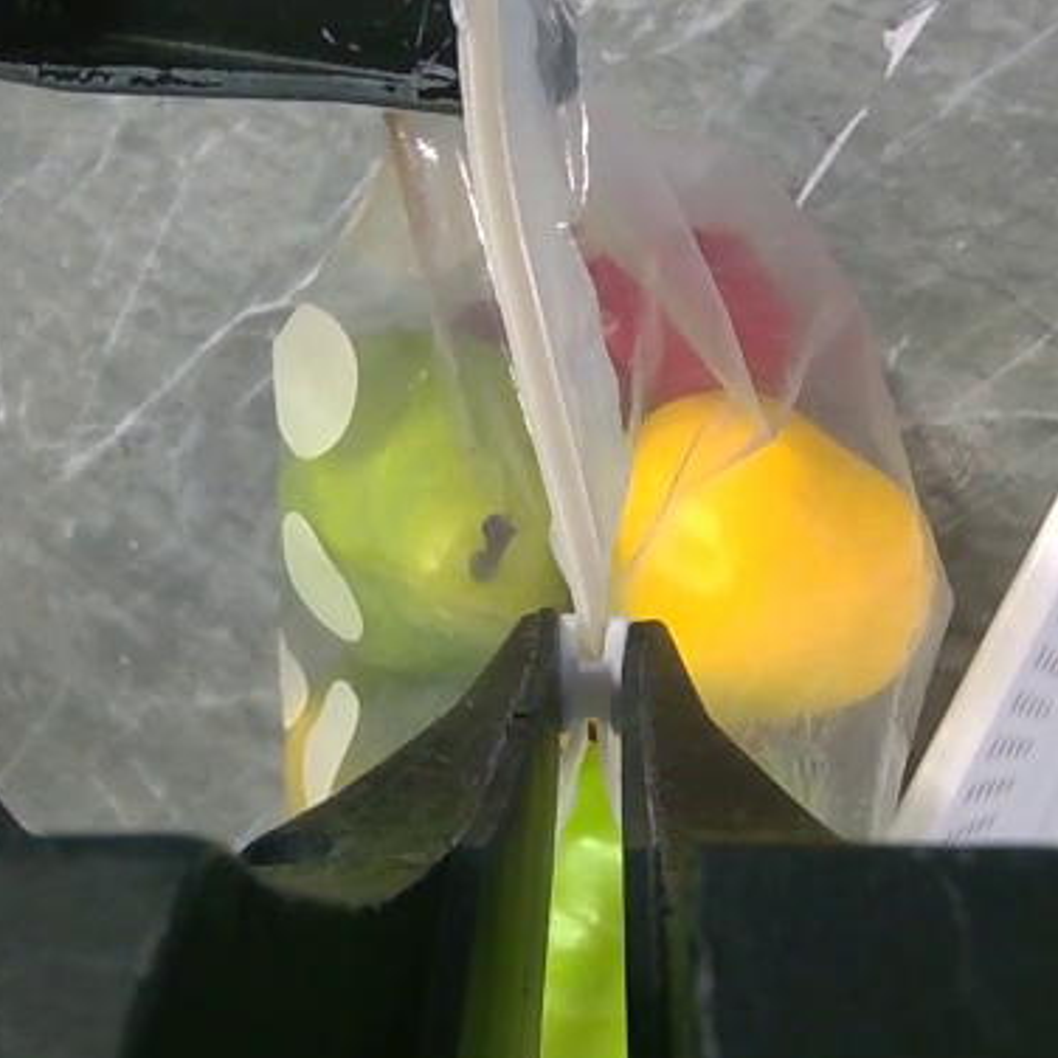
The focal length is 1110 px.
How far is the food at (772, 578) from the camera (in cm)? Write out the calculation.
Real size ~ 6.3 cm
Edges: (745, 722), (803, 418)
Apparent size = sqrt((803 - 745)**2 + (722 - 418)**2) = 309 px
Distance from the camera = focal length * real size / apparent size = 1110 * 6.3 / 309 = 22.6 cm
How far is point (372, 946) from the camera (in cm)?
4.7
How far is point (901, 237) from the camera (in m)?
0.339
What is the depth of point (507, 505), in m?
0.189
